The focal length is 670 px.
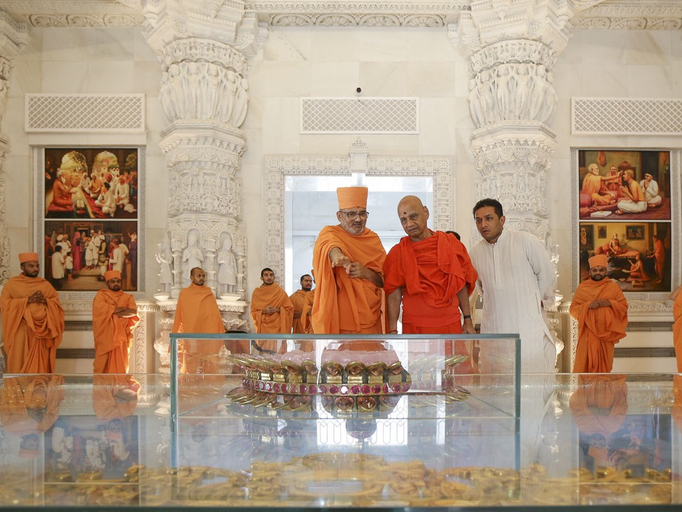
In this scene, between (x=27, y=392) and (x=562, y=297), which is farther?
(x=562, y=297)

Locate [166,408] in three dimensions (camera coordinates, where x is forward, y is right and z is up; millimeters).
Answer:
(2023, -520, -454)

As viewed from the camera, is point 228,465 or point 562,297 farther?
point 562,297

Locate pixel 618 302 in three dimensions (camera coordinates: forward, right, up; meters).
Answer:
(7.36, 3.06, -0.51)

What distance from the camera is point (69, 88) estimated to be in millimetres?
9037

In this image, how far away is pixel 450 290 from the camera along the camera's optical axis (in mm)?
4051

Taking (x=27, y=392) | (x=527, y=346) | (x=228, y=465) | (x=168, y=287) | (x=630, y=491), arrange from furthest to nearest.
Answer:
(x=168, y=287) > (x=527, y=346) > (x=27, y=392) > (x=228, y=465) > (x=630, y=491)

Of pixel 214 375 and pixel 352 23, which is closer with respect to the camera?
pixel 214 375

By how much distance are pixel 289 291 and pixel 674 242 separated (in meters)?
5.60

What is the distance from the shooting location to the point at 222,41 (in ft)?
27.8

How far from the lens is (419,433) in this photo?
1595 mm

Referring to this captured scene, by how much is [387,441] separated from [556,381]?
133 centimetres

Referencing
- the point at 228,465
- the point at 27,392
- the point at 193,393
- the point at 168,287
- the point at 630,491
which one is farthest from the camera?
the point at 168,287

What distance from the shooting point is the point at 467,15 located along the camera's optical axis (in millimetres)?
8533

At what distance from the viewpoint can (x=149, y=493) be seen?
1143 mm

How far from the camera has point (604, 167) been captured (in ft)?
29.2

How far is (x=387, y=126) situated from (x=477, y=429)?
24.6 ft

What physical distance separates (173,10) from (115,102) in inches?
60.6

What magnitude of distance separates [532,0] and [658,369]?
194 inches

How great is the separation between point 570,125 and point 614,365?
3.17 metres

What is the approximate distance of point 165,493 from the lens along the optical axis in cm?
115

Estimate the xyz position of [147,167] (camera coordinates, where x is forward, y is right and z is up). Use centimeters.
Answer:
(895, -255, 117)

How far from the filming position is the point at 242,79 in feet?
28.6
